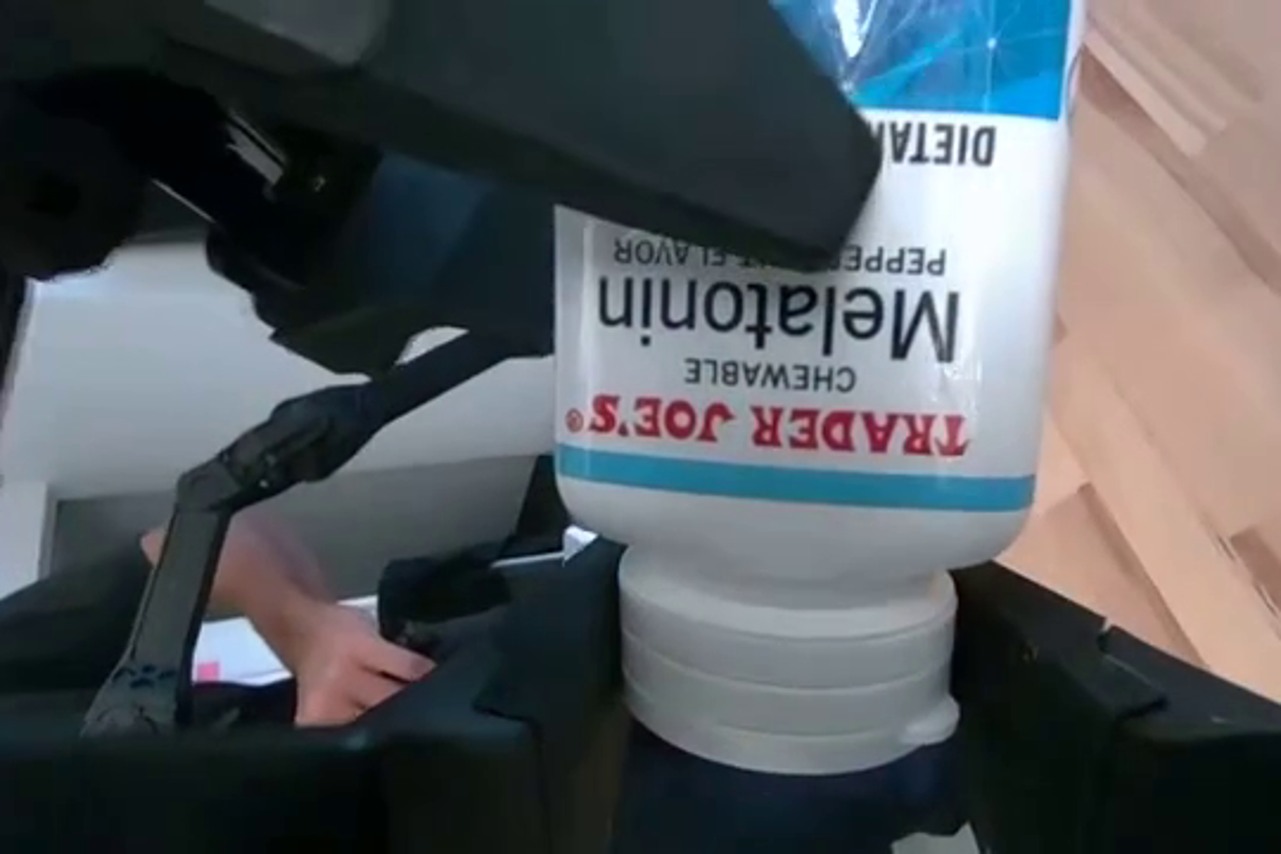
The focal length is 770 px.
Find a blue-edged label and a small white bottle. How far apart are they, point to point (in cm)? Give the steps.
Blue-edged label: at (921, 55), depth ≈ 6.9 cm
Small white bottle: at (800, 428), depth ≈ 7.5 cm
Difference in the image plane ≈ 3.5 cm
Depth difference = 7.5 - 6.9 = 0.6 cm
Total distance = sqrt(difference in the image plane^2 + depth difference^2) = sqrt(3.5^2 + 0.6^2) = 3.6 cm
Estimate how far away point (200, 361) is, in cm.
238.5
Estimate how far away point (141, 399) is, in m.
2.328
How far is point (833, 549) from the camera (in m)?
0.076
